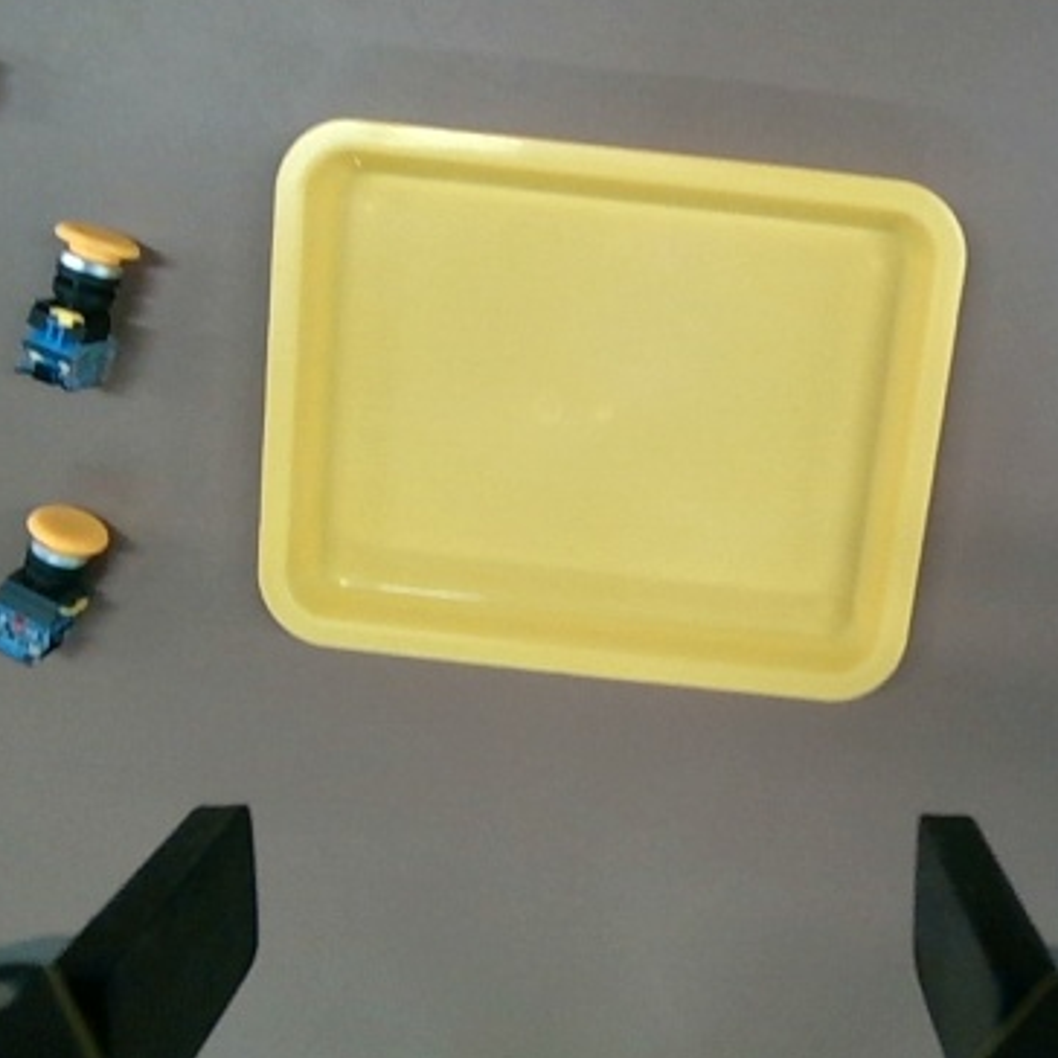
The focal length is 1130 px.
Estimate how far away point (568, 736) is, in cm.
62.4
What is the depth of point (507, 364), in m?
0.587
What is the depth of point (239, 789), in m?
0.634
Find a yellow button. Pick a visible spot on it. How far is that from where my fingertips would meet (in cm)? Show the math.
Where the fingertips would meet: at (598, 838), depth: about 16.4 cm
Yellow button: at (62, 527), depth: about 58.5 cm
Ahead = object depth - fingertip depth = 58.5 - 16.4 = 42.1 cm
Right of the fingertips: about -30.9 cm
Down from the fingertips: about -0.8 cm
Straight-line distance = sqrt(ahead^2 + right^2 + down^2) = sqrt(42.1^2 + (-30.9)^2 + (-0.8)^2) = 52.2 cm
